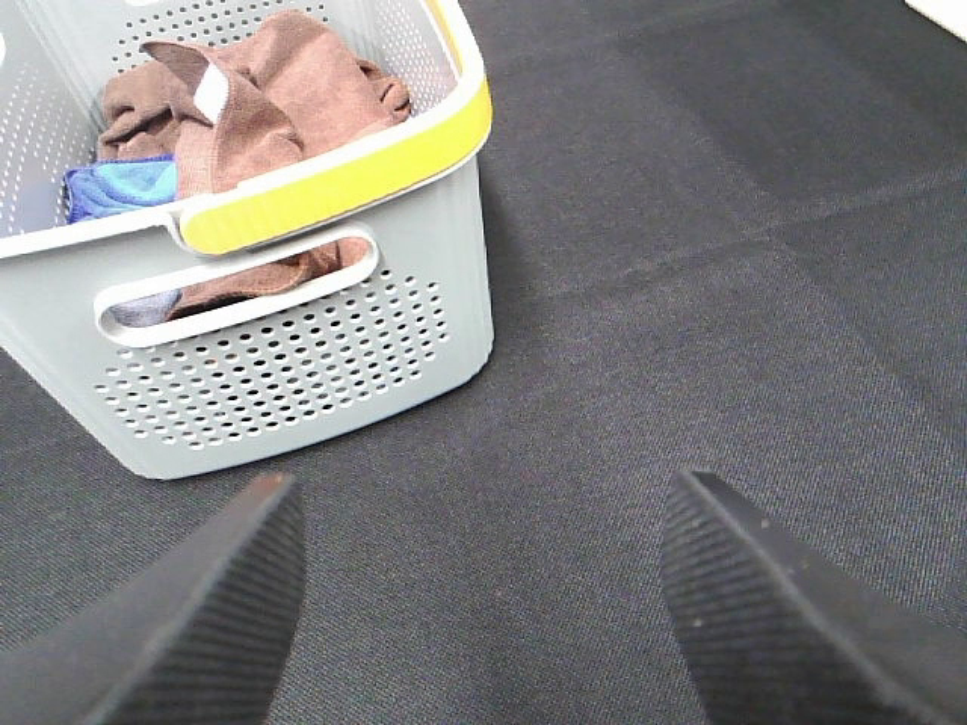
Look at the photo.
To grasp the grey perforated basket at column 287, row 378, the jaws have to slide left.
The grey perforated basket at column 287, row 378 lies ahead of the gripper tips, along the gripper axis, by 247 mm.
